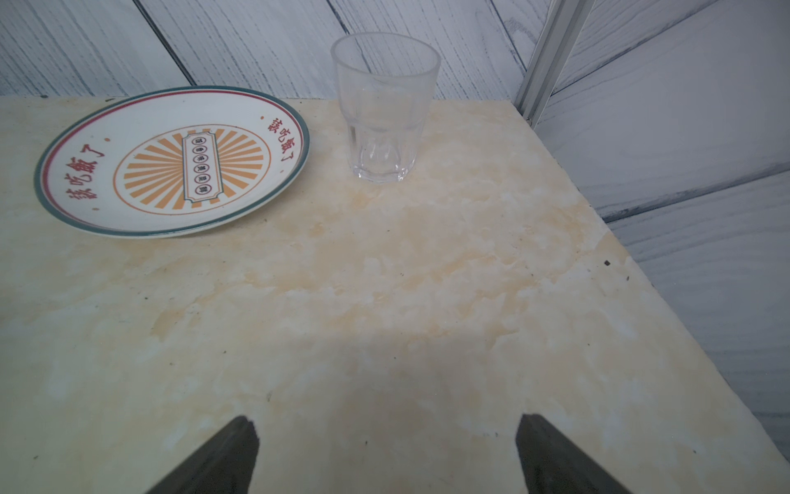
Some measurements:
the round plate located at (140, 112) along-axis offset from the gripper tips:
21.3 cm
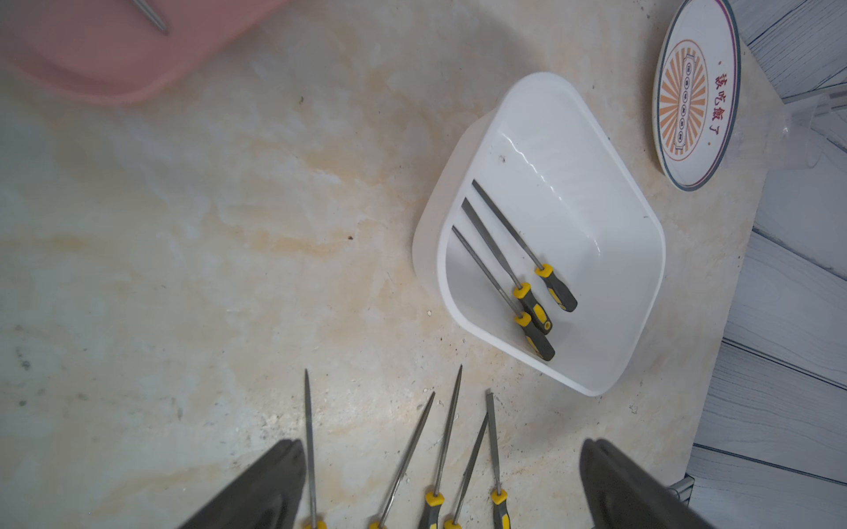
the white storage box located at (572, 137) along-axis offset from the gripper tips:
17.7 cm
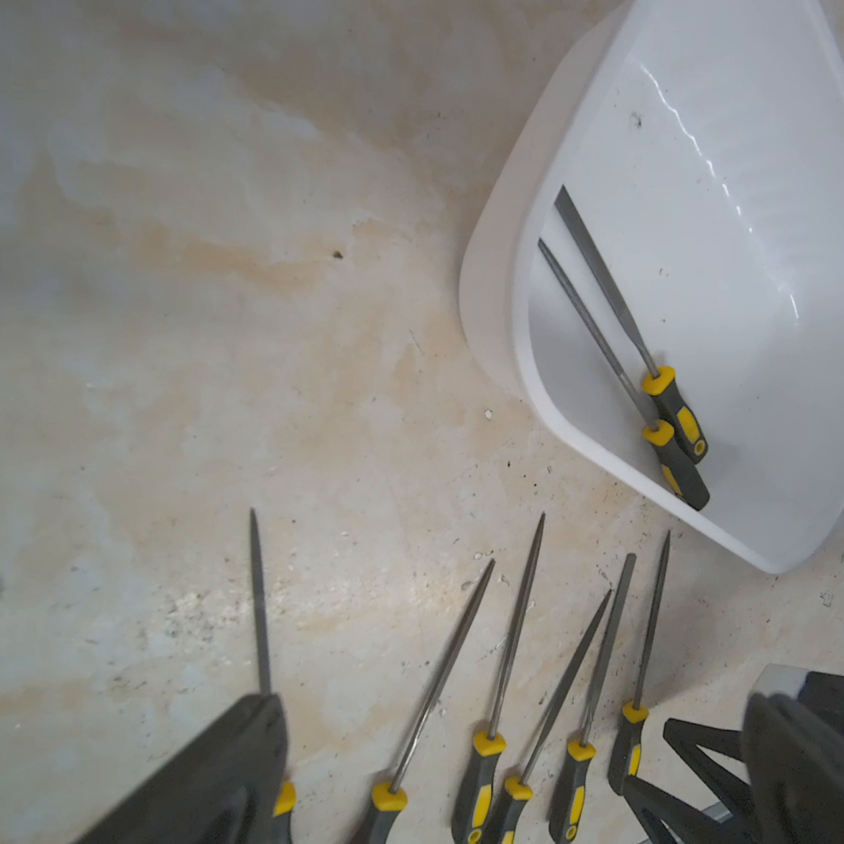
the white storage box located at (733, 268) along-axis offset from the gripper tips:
20.4 cm
